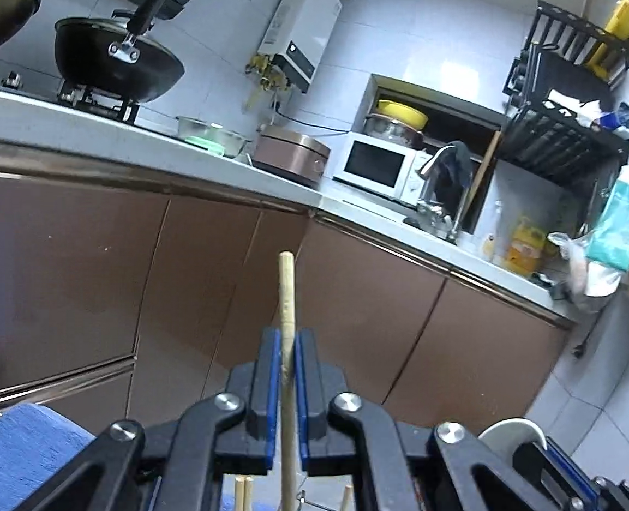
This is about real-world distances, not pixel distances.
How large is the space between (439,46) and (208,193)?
4.847ft

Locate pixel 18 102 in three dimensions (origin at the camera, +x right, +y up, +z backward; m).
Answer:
(-0.281, 0.147, -0.199)

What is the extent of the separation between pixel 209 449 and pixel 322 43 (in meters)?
1.709

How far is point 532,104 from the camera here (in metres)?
0.746

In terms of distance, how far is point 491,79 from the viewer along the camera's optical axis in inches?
50.56

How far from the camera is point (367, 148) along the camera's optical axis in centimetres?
148.4

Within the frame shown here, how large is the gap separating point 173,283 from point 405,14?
1.730m

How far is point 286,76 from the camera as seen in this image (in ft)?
4.377

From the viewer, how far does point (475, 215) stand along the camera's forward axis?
1.353 metres

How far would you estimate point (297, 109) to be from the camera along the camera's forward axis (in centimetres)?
158.9

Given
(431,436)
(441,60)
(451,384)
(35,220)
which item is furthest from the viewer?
(441,60)

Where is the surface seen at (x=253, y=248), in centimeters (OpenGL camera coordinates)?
(-14.3, 1.7, -78.4)

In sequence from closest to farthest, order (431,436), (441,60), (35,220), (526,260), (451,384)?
(431,436) < (35,220) < (451,384) < (526,260) < (441,60)

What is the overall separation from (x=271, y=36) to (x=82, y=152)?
1216 mm

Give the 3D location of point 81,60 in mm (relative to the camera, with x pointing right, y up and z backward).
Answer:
(-421, 361, -423)

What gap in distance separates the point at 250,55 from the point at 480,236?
1.256 metres

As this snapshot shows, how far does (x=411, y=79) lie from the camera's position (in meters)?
1.420

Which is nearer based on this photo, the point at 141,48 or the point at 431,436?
the point at 431,436

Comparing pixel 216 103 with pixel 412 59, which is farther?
pixel 412 59

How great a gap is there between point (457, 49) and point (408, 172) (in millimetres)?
726

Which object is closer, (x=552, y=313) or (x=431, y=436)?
(x=431, y=436)

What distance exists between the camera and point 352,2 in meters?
1.474

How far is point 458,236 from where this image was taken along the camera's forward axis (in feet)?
4.517
